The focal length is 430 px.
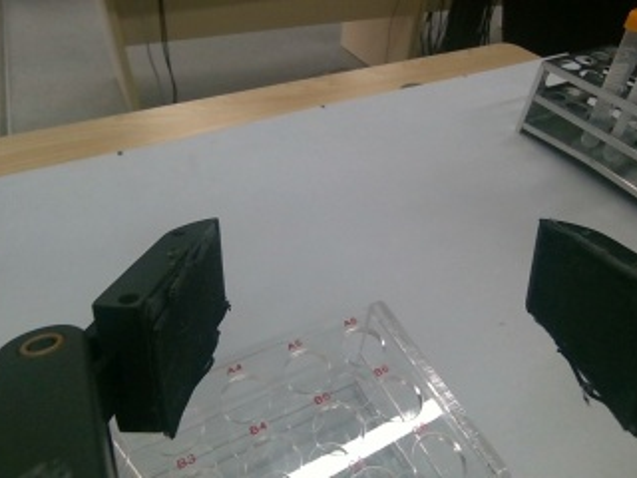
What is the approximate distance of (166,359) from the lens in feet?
0.23

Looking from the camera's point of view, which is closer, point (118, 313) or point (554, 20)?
point (118, 313)

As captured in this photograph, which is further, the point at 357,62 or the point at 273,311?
the point at 357,62

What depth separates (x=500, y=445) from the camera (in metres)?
0.21

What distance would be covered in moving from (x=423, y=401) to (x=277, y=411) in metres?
0.05

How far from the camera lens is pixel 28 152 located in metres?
0.40

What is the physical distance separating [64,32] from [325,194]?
2.57 meters

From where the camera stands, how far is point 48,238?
0.30m

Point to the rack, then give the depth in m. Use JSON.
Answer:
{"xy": [608, 110], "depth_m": 0.353}

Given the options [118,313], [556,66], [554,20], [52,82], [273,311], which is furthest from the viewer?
[52,82]

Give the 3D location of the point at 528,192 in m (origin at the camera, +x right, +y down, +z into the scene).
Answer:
(0.178, -0.040, 0.361)

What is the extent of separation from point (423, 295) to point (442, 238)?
59 mm

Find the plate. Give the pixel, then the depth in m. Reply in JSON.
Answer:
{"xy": [329, 409], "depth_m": 0.152}

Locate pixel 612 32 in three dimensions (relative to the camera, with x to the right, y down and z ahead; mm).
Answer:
(733, -514, 1046)

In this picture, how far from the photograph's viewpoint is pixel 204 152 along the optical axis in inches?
14.96

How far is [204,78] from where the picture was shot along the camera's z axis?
75.94 inches

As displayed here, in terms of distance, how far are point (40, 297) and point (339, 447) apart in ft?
0.70

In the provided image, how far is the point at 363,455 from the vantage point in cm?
14.2

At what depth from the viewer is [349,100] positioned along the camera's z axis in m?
0.46
